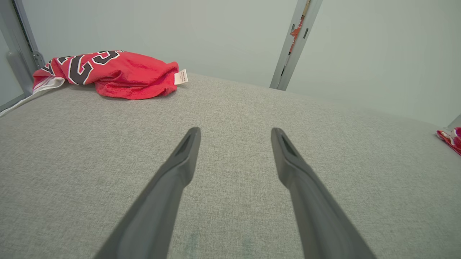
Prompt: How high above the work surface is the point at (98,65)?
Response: Its height is 3.4 cm.

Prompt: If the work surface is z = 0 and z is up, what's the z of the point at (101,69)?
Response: Its height is 3.3 cm.

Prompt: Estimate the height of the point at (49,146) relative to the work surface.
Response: It's 0.0 cm up.

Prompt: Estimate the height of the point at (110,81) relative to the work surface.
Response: It's 1.8 cm up.

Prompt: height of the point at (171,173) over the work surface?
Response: Its height is 11.2 cm.

